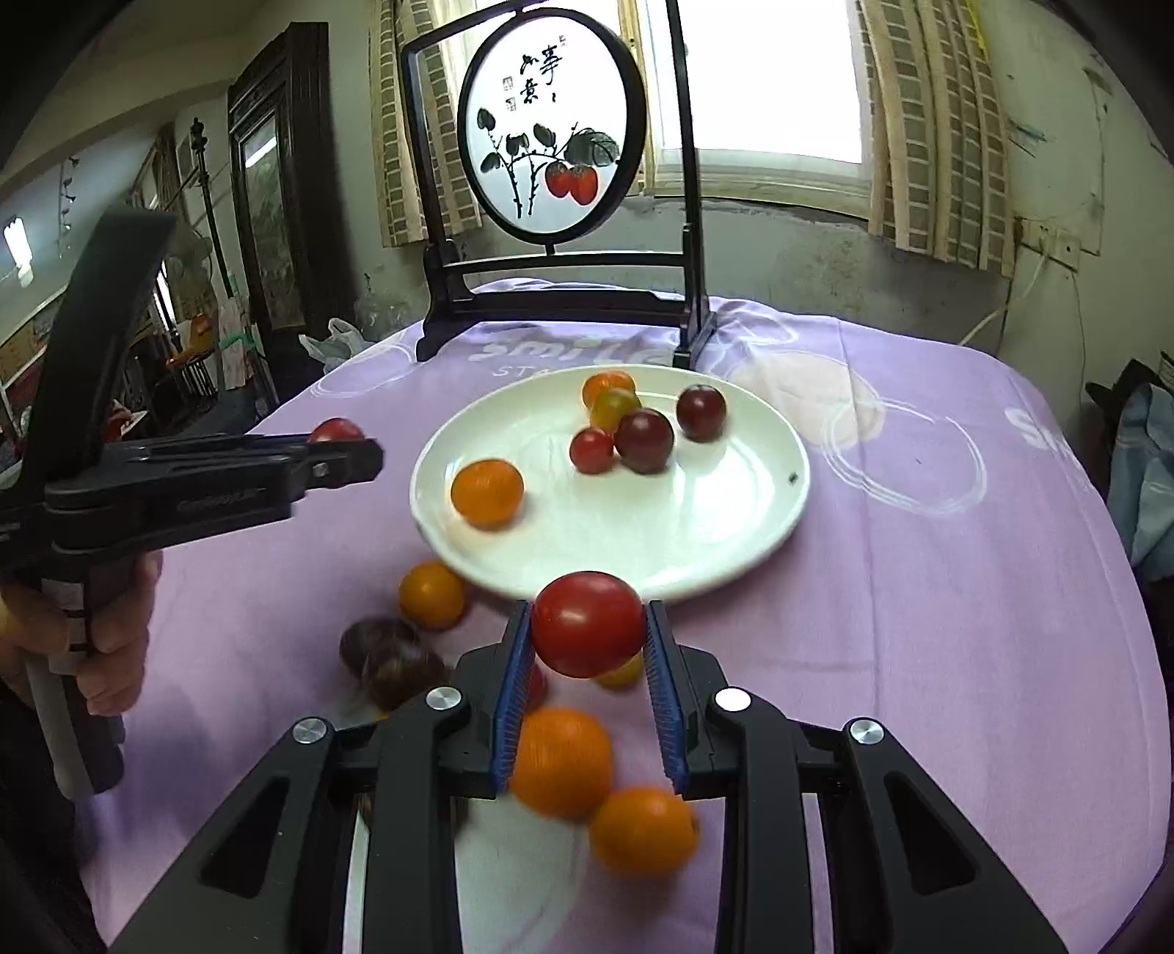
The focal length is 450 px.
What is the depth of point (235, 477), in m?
0.095
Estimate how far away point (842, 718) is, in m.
0.165
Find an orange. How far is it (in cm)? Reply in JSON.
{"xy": [564, 746], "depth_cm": 14.1}
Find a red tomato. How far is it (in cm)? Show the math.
Position in the image: (588, 617)
Opposite edges: (531, 624), (645, 624)
Size in the image = 645 - 531 = 114 px
Physical size ≈ 2.8 cm
Depth = focal length · physical size / size in the image = 450 · 2.8 / 114 = 11.1 cm
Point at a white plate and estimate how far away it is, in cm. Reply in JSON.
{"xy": [679, 531], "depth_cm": 26.1}
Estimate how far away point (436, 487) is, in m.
0.288
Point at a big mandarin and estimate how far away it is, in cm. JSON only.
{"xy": [646, 833], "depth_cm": 11.9}
